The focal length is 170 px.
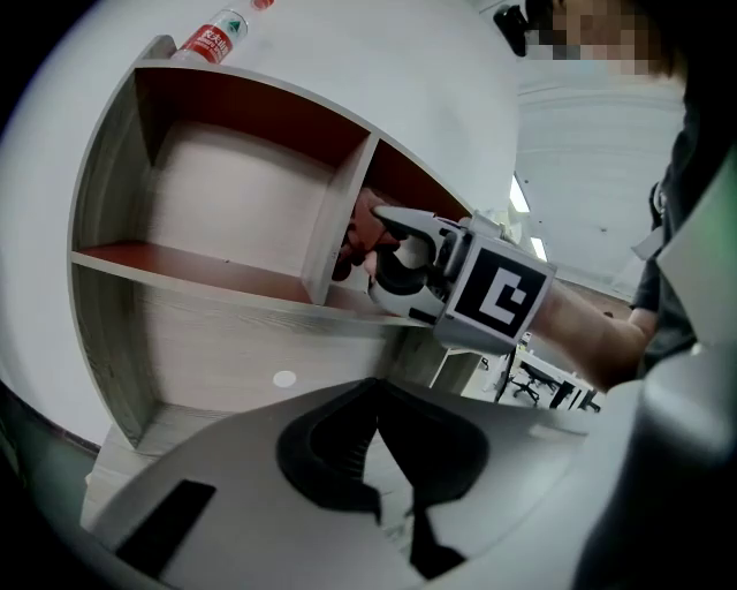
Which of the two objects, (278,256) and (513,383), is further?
(513,383)

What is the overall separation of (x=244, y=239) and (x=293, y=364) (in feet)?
0.86

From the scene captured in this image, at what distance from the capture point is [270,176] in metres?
0.22

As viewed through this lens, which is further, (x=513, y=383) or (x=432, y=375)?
(x=513, y=383)

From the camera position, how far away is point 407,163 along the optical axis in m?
0.20

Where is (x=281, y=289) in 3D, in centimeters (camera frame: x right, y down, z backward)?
(-10.9, -0.5, -19.8)

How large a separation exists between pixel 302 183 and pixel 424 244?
0.30 meters

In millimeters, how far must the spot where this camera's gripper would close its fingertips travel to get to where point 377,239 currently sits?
124

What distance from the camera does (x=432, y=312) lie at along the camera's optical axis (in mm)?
124

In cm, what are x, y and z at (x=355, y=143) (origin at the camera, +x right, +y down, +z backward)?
(-2.0, -19.2, -18.1)

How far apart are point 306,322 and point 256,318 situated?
0.307ft

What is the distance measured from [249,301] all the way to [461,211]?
0.35m

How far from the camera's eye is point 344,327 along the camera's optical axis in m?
0.37

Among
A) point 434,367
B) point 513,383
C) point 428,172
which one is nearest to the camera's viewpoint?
point 428,172

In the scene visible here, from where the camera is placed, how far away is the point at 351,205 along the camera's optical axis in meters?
0.17

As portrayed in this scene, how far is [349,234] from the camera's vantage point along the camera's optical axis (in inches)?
7.03

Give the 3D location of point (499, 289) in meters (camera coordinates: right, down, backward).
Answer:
(0.075, -0.002, -0.088)

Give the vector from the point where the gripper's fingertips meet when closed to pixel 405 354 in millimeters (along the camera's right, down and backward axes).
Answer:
(89, 115, -355)

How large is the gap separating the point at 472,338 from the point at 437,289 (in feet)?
0.14

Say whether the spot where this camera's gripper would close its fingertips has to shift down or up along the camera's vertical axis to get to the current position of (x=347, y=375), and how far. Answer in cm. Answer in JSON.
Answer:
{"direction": "down", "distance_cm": 15.3}

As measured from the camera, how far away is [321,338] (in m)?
0.35

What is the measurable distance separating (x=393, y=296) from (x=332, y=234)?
0.322ft

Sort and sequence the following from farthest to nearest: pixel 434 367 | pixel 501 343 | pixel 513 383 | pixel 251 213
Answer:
pixel 513 383 → pixel 434 367 → pixel 251 213 → pixel 501 343

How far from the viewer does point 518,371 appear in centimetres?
237.6

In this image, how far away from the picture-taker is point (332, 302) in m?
0.22

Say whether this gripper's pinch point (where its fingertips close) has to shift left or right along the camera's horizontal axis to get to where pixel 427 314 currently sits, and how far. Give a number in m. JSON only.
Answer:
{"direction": "right", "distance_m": 0.034}

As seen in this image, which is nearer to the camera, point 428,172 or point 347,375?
point 428,172
